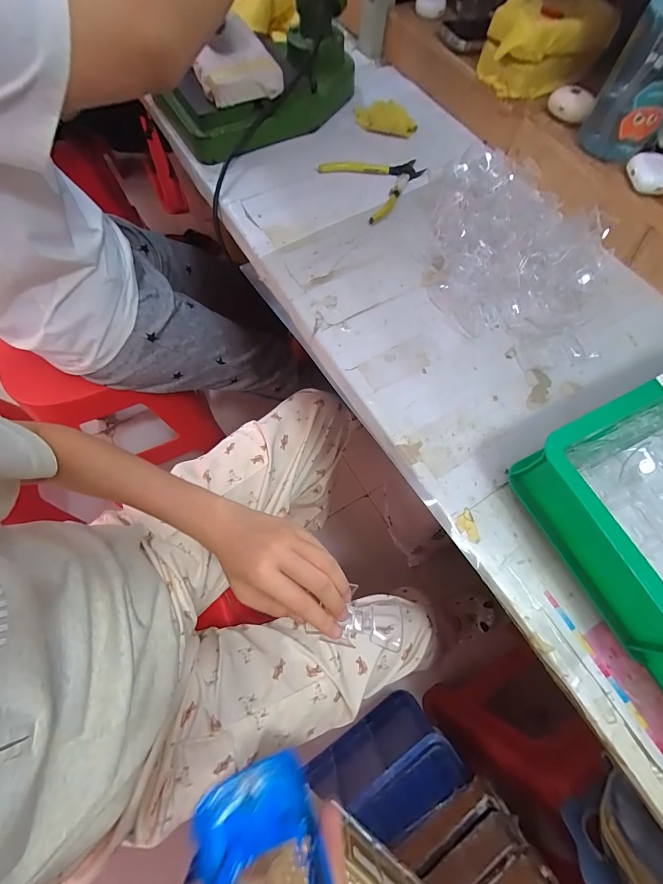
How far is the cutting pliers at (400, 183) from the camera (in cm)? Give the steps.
Edges: (317, 170), (426, 170)
Actual span parallel to the image plane ~ 15.6 cm
Span in pixels = 426 - 317 = 109 px
Focal length ~ 360 px
Distance = focal length * actual span / span in pixels = 360 * 15.6 / 109 = 51.5 cm
